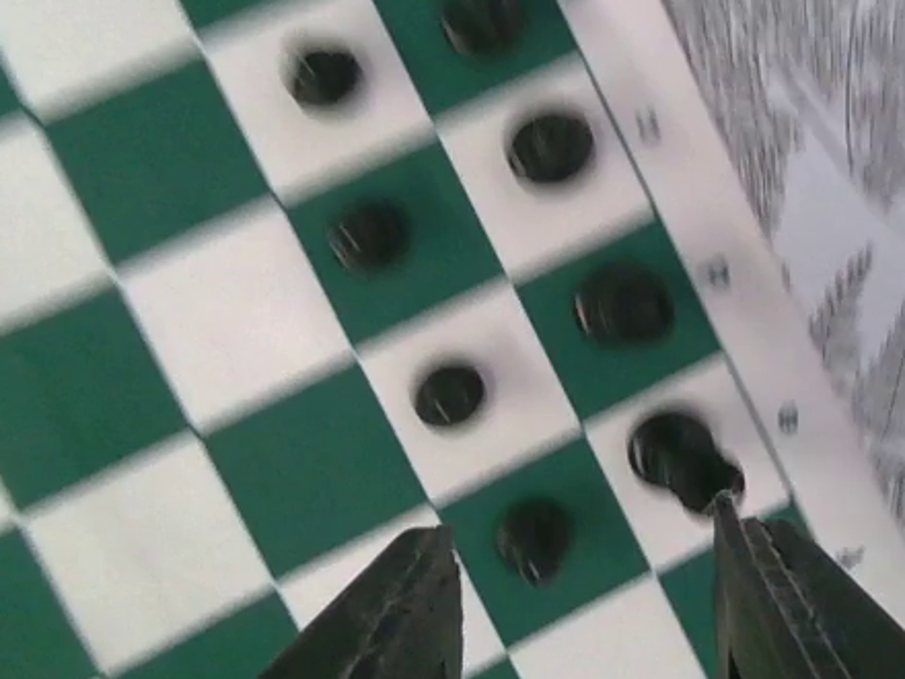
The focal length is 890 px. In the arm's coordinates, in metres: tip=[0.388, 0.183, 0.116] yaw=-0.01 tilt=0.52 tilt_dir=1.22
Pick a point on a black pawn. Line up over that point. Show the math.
Black pawn: pixel (531, 538)
Where the gripper would land: (526, 432)
Gap right in the image ≈ 0.000 m
Gap up in the image ≈ -0.022 m
Image right, in the arm's axes = (cos(yaw), sin(yaw)) = (cos(-0.01), sin(-0.01)) = (1.000, -0.010)
Image up, in the arm's axes = (-sin(yaw), cos(yaw)) = (0.010, 1.000)
Move = gap right × image right + gap up × image up = 0.000 × (1.000, -0.010) + (-0.022) × (0.010, 1.000) = (0.000, -0.022) m
Target = tip + move = (0.388, 0.183) + (0.000, -0.022) = (0.388, 0.161) m
Length of the move = √(0.000² + (-0.022)²) = 0.022 m
Already lined up (within 0.02 m)? 0.022 ≥ 0.02, so no
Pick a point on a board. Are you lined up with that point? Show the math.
Board: pixel (79, 451)
Where the gripper would land: (526, 432)
Gap right in the image ≈ -0.094 m
Gap up in the image ≈ -0.002 m
Image right, in the arm's axes = (cos(yaw), sin(yaw)) = (cos(-0.01), sin(-0.01)) = (1.000, -0.010)
Image up, in the arm's axes = (-sin(yaw), cos(yaw)) = (0.010, 1.000)
Move = gap right × image right + gap up × image up = -0.094 × (1.000, -0.010) + (-0.002) × (0.010, 1.000) = (-0.094, -0.001) m
Target = tip + move = (0.388, 0.183) + (-0.094, -0.001) = (0.294, 0.182) m
Length of the move = √((-0.094)² + (-0.001)²) = 0.094 m
Lined up (within 0.02 m)? 0.094 ≥ 0.02, so no
